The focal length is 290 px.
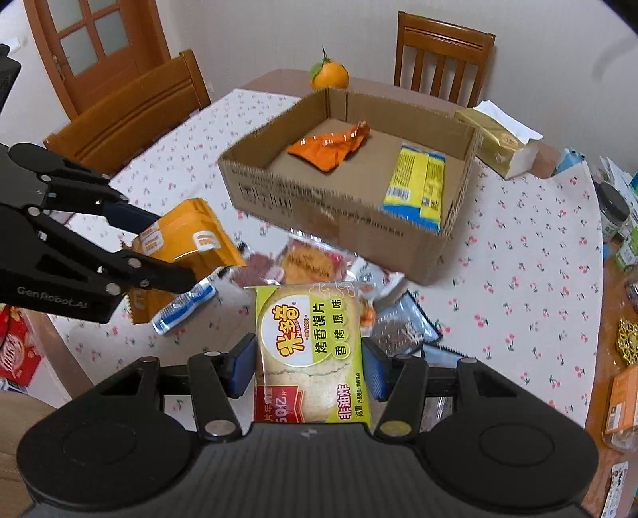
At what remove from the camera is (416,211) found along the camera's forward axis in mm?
304

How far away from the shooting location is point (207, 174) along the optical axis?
41.9cm

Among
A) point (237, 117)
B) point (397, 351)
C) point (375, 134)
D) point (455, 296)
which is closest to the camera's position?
point (397, 351)

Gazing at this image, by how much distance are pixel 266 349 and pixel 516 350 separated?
0.857 ft

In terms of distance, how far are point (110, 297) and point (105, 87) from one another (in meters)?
2.060

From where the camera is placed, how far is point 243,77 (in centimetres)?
150.8

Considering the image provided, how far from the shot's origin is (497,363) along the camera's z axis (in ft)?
0.787

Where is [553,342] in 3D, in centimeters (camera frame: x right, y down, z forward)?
(27.3, 7.7, 24.1)

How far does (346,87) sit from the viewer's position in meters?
0.531

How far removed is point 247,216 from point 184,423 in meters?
0.250

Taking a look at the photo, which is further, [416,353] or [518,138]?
[518,138]

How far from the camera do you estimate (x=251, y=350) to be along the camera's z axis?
0.126m

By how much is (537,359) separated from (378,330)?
18.5 cm

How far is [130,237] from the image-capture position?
0.362 meters

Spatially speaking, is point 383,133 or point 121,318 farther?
point 383,133

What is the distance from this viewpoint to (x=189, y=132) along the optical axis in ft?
1.663

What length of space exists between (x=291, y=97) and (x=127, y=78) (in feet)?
5.540

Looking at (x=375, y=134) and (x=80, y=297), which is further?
(x=375, y=134)

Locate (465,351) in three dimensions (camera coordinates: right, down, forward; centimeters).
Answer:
(15.1, 7.5, 25.1)

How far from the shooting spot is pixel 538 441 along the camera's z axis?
1.57 inches

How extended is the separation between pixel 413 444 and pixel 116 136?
690 millimetres

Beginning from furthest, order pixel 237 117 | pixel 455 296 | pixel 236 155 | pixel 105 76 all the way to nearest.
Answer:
pixel 105 76, pixel 237 117, pixel 236 155, pixel 455 296

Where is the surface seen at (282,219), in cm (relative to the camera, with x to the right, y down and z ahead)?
(-3.0, -6.1, 33.4)
